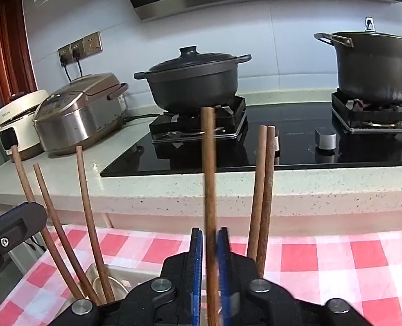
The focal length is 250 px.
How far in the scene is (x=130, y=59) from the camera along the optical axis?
36.63 inches

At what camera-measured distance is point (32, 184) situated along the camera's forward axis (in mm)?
573

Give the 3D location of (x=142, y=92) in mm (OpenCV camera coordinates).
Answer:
(-238, -285, 980)

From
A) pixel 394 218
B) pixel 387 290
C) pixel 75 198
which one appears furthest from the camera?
pixel 75 198

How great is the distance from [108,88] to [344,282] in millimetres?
828

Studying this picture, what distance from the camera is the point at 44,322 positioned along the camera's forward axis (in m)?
0.281

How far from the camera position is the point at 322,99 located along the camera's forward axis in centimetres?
77.9

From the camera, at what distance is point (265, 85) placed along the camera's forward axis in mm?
848

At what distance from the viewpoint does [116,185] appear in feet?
1.506

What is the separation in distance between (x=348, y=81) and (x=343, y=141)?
16.3 centimetres

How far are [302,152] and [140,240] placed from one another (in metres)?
0.339

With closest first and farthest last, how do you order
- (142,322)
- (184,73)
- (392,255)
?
(142,322)
(392,255)
(184,73)

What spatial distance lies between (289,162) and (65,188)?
1.498 feet

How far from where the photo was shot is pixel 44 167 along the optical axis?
2.231ft

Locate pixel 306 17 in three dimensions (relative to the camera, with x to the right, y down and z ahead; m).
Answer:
(0.352, -0.498, 0.701)

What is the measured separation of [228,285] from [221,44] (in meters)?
0.877

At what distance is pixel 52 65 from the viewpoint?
1.027 meters

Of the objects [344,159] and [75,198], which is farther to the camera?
[75,198]

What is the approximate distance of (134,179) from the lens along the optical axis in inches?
18.38

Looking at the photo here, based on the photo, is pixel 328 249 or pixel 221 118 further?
pixel 221 118

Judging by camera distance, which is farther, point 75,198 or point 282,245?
point 75,198

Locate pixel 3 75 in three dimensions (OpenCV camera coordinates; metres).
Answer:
(-1.028, -0.471, 0.957)

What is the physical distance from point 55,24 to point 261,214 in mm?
1277
